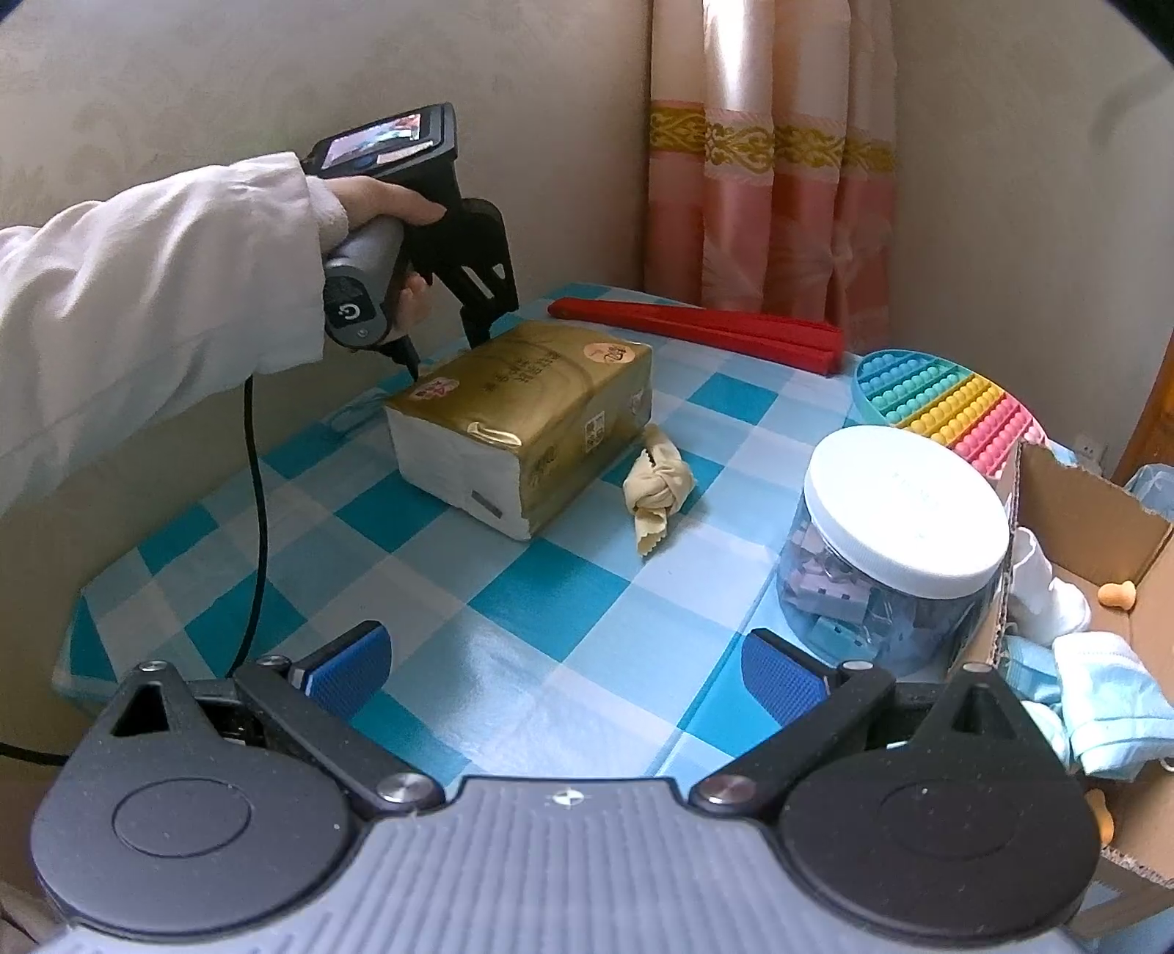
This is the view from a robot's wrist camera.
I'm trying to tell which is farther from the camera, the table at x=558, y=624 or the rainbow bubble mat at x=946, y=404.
rainbow bubble mat

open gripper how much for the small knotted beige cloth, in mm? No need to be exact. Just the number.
33

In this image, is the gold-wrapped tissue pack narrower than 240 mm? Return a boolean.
True

